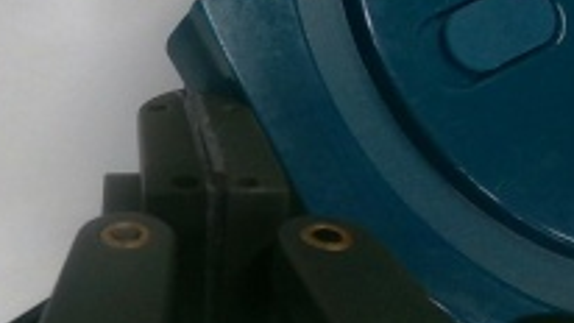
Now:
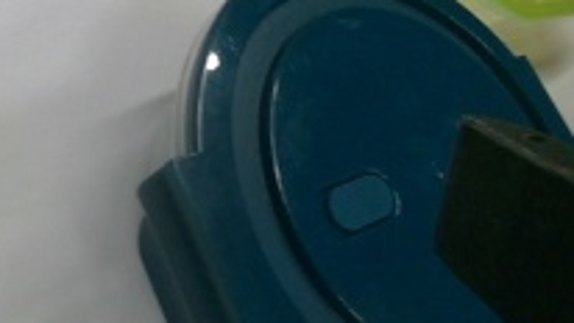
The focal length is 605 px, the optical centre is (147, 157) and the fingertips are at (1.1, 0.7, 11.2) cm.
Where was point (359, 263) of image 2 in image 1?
[495, 117]
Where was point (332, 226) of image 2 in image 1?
[452, 68]
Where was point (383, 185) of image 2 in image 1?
out of view
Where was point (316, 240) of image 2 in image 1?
[424, 91]
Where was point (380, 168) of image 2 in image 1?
out of view
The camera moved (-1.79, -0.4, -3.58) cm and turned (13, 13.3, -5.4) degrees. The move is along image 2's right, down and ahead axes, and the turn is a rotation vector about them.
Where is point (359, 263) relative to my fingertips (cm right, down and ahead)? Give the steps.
Match in image 1: (495, 117)
Lens distortion: small
With the camera's turn undone = (495, 117) rotated by (-13, -13.3, 5.4) degrees = (327, 277)
Shift in x = 327 − 359 = -32 px
Pixels from centre = 327 − 147 = 180 px
Depth = (focal length × move right − pixels from centre × move ahead) ÷ shift = (605 × (-1.79) − 180 × (-3.58)) ÷ (-32) = (-1082.95 − (-644.4)) ÷ (-32) = -438.55 ÷ (-32) = 13.7 cm
Right of the camera = (x − centre x) × depth ÷ focal length = (359 − 147) × 13.7 ÷ 605 = 4.8 cm
Down from the camera = (y − centre y) × depth ÷ focal length = (263 − 157) × 13.7 ÷ 605 = 2.4 cm
Offset = (right, down, depth) − fingertips = (4.8, 2.4, 13.7) − (1.1, 0.7, 11.2) = (3.7, 1.7, 2.5) cm
Would the fingertips close on that exact spot? no
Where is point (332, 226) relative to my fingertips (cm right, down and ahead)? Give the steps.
Match in image 1: (452, 68)
Lens distortion: small
With the camera's turn undone = (452, 68) rotated by (-13, -13.3, 5.4) degrees = (291, 228)
Shift in x = 291 − 332 = -41 px
Pixels from centre = 291 − 147 = 144 px
Depth = (focal length × move right − pixels from centre × move ahead) ÷ shift = (605 × (-1.79) − 144 × (-3.58)) ÷ (-41) = (-1082.95 − (-515.52)) ÷ (-41) = -567.43 ÷ (-41) = 13.8 cm
Right of the camera = (x − centre x) × depth ÷ focal length = (332 − 147) × 13.8 ÷ 605 = 4.2 cm
Down from the camera = (y − centre y) × depth ÷ focal length = (226 − 157) × 13.8 ÷ 605 = 1.6 cm
Offset = (right, down, depth) − fingertips = (4.2, 1.6, 13.8) − (1.1, 0.7, 11.2) = (3.1, 0.9, 2.6) cm
Would the fingertips close on that exact spot? no
